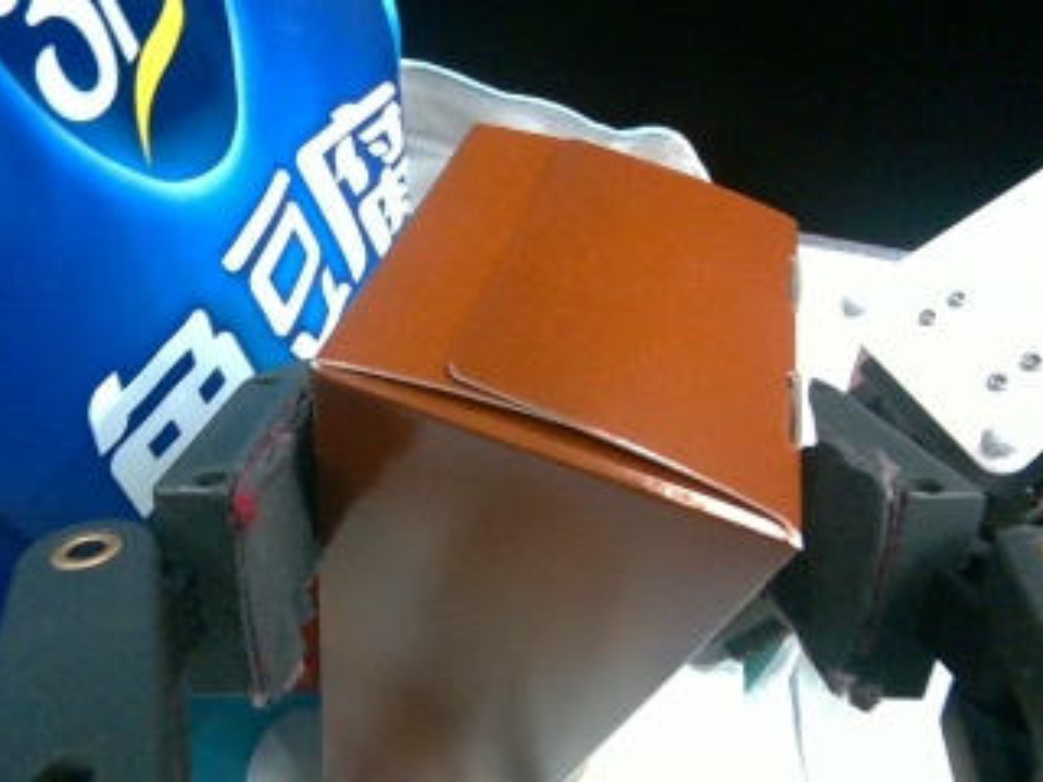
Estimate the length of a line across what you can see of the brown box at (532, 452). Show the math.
Actual size ~ 5.4 cm
Opposite edges: (318, 455), (794, 449)
Size in pixels = sqrt((794 - 318)**2 + (455 - 449)**2) = 476 px
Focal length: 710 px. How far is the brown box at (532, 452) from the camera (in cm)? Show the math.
Distance = focal length * actual size / size in pixels = 710 * 5.4 / 476 = 8.1 cm
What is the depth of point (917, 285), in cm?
16.3
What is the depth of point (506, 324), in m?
0.083
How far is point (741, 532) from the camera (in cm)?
7.3
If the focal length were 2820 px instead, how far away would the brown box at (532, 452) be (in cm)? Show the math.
Distance = focal length * actual size / size in pixels = 2820 * 5.4 / 476 = 32.0 cm
